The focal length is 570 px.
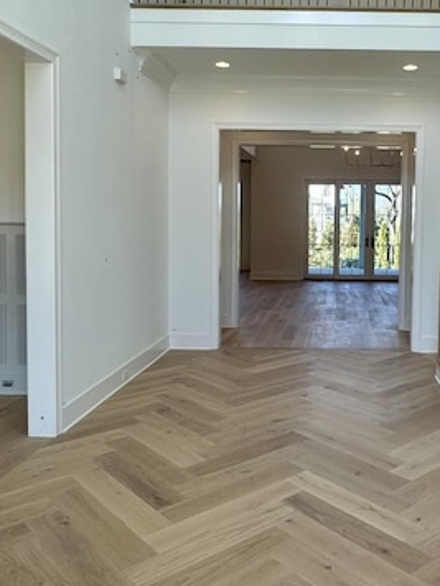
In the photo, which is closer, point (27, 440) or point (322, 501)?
point (322, 501)

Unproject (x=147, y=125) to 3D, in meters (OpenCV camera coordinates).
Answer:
(-0.66, -1.71, 5.89)

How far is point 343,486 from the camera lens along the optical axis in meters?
3.28

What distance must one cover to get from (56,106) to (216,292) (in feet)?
10.5

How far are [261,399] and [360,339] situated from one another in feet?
8.79

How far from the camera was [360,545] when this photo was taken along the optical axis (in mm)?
2685

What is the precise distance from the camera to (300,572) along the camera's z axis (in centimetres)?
254

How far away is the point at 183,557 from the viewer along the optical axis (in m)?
2.74

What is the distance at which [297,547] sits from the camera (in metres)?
2.72

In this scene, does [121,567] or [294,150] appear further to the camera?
[294,150]

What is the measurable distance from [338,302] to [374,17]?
628 cm

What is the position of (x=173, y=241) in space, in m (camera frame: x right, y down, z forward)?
(-0.45, -0.63, 6.79)

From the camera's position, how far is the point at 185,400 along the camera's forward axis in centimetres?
495

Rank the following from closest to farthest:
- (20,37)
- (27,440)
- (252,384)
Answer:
1. (20,37)
2. (27,440)
3. (252,384)

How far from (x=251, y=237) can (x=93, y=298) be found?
30.1ft

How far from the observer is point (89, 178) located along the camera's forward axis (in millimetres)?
4613

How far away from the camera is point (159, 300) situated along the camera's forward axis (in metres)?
6.54

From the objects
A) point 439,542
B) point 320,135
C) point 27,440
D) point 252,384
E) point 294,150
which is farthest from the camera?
point 294,150

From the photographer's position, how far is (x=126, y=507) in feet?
10.6

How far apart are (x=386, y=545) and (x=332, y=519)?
33 centimetres

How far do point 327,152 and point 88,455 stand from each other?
10.7 m

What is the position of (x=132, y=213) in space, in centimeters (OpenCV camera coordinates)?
(-74, -78, 559)

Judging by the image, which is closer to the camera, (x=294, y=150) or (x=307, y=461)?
(x=307, y=461)
